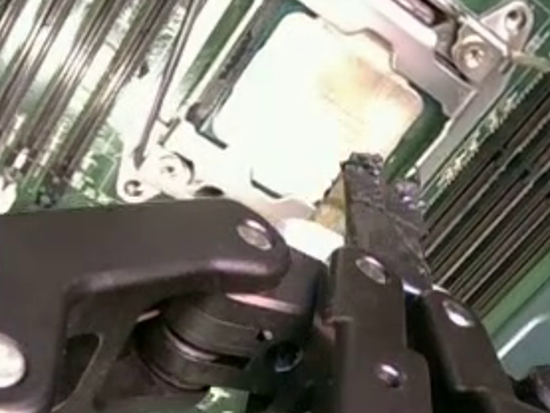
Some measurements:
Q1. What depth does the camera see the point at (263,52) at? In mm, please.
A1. The depth is 195 mm.

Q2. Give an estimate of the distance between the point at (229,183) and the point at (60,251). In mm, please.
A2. It's about 124 mm.

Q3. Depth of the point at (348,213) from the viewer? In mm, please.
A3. 145 mm or so.

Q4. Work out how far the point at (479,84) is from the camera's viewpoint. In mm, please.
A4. The point at (479,84) sits about 204 mm away.

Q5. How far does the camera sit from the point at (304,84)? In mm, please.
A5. Approximately 199 mm.

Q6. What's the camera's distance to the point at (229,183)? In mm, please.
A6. 213 mm or so.

